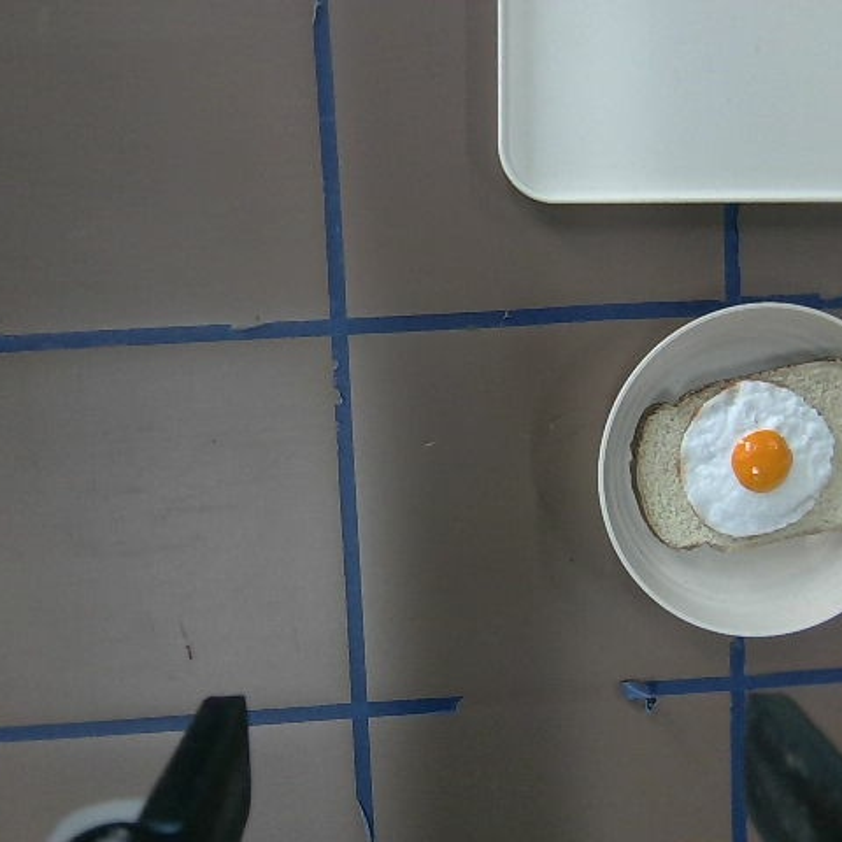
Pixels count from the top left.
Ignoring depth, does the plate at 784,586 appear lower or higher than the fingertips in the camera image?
higher

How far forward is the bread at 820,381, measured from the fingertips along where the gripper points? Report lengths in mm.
332 mm

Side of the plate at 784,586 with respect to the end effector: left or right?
right

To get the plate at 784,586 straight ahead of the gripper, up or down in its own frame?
down

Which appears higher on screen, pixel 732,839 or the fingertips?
the fingertips

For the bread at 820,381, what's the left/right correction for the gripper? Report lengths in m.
right by 0.219 m

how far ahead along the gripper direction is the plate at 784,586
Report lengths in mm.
337 mm

